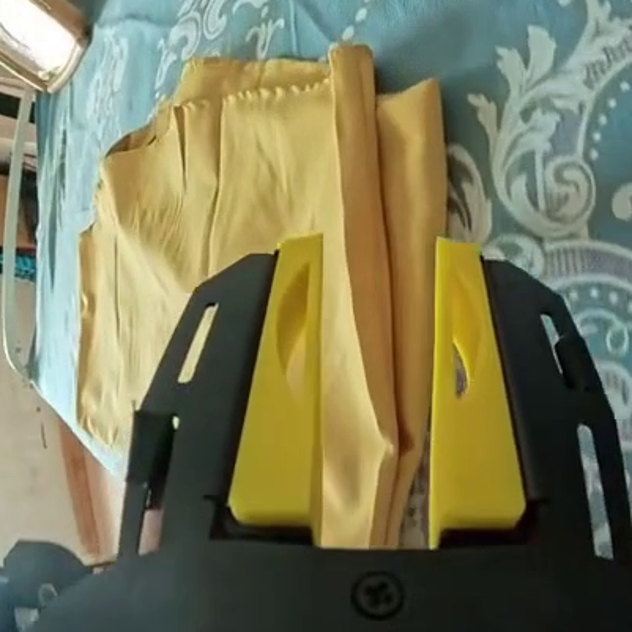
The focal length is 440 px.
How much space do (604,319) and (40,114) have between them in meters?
1.59

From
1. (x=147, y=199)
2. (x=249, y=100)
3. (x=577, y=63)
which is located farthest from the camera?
(x=147, y=199)

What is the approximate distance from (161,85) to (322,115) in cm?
38.7

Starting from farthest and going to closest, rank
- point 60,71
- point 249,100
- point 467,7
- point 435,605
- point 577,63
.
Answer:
1. point 60,71
2. point 249,100
3. point 467,7
4. point 577,63
5. point 435,605

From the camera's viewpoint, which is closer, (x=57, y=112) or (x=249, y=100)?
(x=249, y=100)

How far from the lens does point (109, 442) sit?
69.2cm

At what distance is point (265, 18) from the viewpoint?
14.07 inches

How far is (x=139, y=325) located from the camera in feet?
1.88

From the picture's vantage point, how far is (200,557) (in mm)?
55

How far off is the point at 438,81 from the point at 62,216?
1050 mm

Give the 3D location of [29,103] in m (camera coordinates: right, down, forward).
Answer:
(-0.959, -0.641, 1.173)

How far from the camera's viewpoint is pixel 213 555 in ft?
0.18

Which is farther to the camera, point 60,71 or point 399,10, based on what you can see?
point 60,71

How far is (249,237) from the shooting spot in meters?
0.36

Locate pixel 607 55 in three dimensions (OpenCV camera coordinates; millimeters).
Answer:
(133, -118, 150)

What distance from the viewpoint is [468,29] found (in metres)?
0.20

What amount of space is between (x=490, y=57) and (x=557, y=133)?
60 mm

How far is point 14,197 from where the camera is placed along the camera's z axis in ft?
3.91

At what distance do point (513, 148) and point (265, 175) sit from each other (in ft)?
0.67

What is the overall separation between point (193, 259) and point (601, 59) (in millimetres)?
383

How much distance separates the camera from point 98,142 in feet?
2.52

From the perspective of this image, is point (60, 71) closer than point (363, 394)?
No

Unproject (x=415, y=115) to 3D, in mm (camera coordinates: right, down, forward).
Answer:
(51, -106, 213)
